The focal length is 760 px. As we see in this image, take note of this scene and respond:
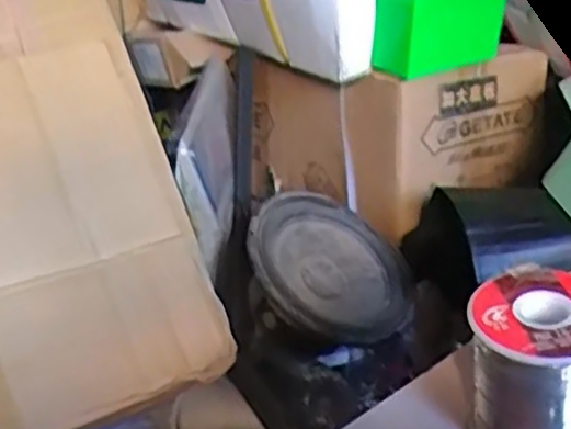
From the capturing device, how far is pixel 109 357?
0.599 metres

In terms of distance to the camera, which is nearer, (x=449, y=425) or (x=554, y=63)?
(x=449, y=425)

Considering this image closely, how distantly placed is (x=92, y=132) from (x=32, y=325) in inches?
6.92

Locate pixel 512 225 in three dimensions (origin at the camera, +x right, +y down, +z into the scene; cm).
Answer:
(22.8, 1.1, 76.8)

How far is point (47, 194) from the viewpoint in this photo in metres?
0.636

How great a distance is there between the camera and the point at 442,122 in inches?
35.47

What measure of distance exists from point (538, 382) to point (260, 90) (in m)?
0.766

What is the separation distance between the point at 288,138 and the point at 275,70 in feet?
0.327

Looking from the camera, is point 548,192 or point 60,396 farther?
point 548,192

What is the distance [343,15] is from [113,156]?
1.054ft

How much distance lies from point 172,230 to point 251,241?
0.472 feet

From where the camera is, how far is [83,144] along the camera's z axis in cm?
65.6

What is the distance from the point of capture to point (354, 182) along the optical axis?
3.087 feet

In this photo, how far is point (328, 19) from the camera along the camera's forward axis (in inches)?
32.86

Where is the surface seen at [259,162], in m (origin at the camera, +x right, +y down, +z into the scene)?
(-0.037, -0.072, 1.070)

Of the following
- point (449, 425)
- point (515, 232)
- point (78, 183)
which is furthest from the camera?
point (515, 232)

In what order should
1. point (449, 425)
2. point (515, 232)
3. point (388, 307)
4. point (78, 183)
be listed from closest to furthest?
point (449, 425), point (78, 183), point (515, 232), point (388, 307)

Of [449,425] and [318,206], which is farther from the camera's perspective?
[318,206]

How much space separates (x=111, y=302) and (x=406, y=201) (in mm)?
417

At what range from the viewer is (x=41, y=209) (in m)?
0.626

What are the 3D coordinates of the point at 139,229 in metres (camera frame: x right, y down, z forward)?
(-0.124, 0.013, 0.650)

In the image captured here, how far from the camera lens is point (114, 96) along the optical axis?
669mm

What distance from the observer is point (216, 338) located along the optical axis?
2.061 ft
